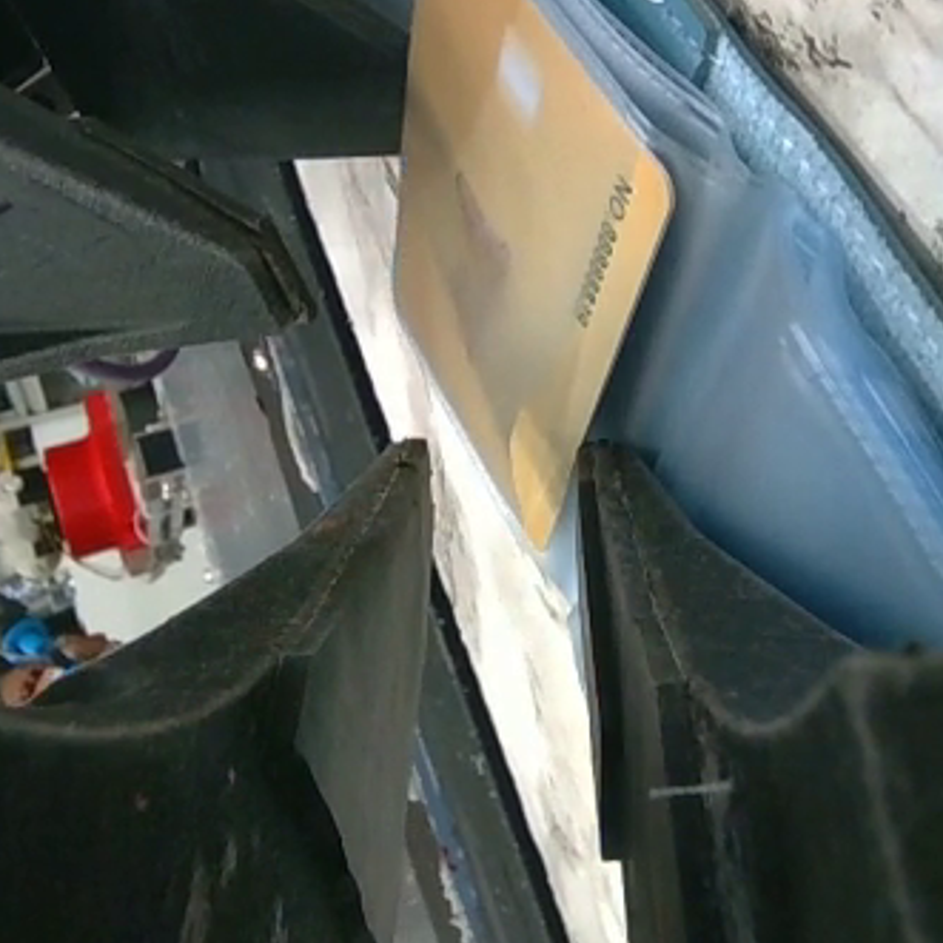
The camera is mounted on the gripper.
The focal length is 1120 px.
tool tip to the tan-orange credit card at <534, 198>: 0.04 m.
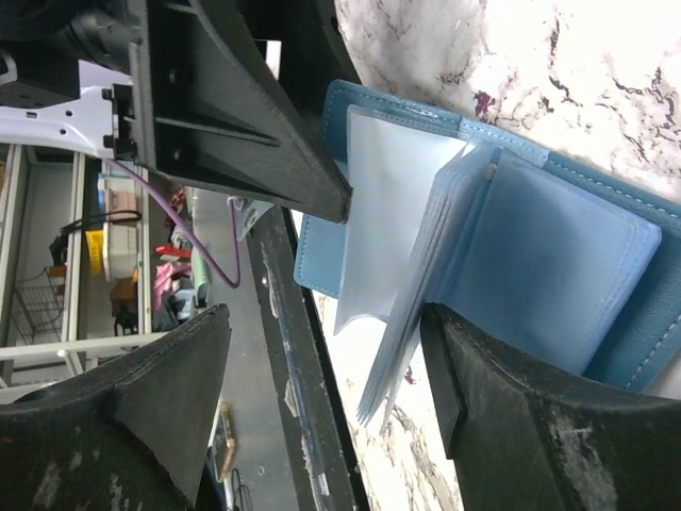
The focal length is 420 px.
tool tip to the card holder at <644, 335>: 0.10 m.
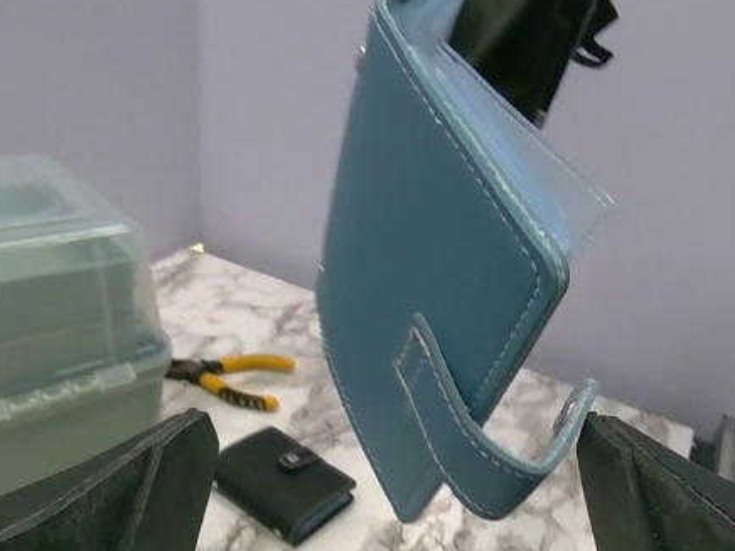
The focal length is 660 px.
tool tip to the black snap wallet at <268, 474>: 0.41 m.
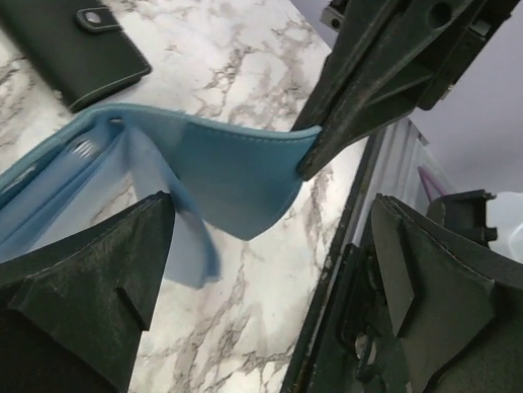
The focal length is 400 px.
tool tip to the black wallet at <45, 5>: 0.25 m.
